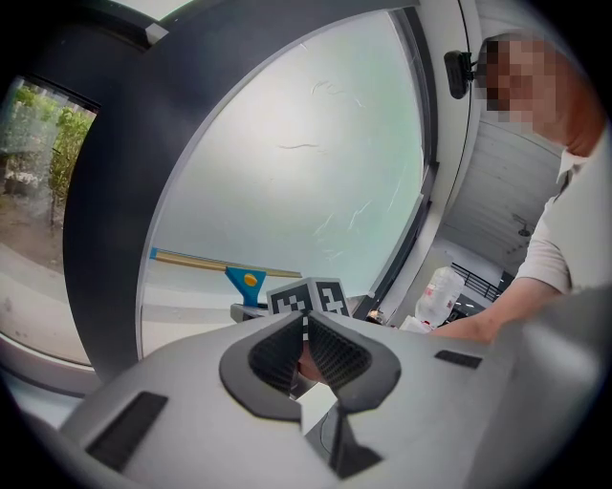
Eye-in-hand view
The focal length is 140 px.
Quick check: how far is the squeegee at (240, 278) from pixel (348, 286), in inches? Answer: 27.9 in
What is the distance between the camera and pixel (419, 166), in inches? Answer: 37.1 in
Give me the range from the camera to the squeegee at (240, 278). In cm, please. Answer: 25.7 cm
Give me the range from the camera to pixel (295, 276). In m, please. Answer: 0.423 m
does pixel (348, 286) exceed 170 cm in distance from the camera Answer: nope
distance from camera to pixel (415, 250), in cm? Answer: 196.7 cm
